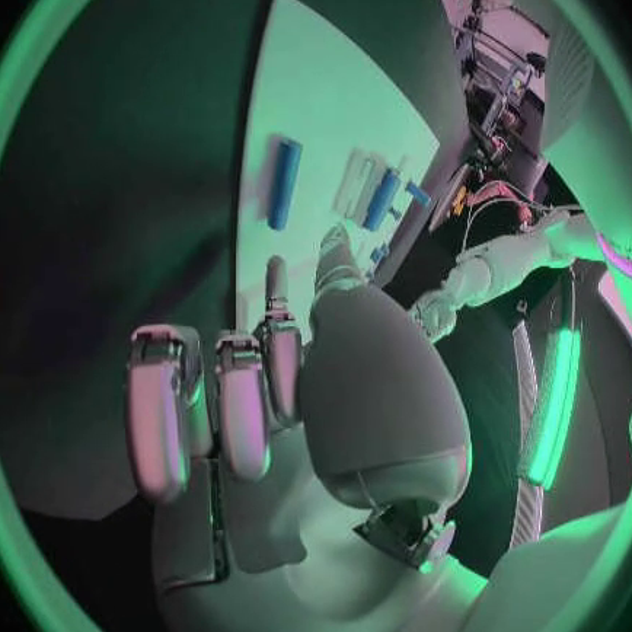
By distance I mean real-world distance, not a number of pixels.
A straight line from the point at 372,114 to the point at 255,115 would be 11.5cm long.
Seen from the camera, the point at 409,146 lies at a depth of 21.3cm.
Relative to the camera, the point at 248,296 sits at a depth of 17.3cm.
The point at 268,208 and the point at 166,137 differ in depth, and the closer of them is the point at 166,137.
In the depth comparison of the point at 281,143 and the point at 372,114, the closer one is the point at 281,143.
